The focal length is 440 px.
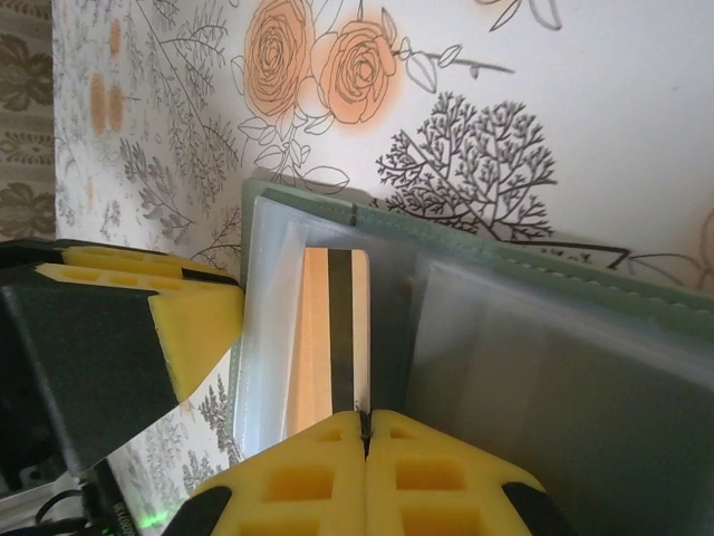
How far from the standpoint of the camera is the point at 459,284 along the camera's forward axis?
0.094m

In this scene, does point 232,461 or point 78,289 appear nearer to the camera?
point 78,289

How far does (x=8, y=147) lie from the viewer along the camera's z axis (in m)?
0.434

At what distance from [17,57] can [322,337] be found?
19.40 inches

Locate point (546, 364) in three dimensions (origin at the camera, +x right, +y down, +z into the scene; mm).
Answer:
(35, 18, 81)

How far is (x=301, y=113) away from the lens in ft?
0.440

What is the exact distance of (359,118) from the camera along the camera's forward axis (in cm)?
11.6

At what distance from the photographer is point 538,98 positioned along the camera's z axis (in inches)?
3.23

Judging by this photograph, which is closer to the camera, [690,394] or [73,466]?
[690,394]

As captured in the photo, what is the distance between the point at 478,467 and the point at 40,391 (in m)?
0.117

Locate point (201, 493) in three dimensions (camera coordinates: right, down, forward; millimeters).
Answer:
(-22, 32, 61)

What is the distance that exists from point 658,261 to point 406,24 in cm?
7.5

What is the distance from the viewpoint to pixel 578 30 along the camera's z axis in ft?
0.249

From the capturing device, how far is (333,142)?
0.409 ft

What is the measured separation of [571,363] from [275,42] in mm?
128

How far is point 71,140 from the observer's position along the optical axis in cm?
35.4

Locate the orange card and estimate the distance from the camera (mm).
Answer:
(315, 336), 107 mm

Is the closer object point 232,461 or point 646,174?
point 646,174
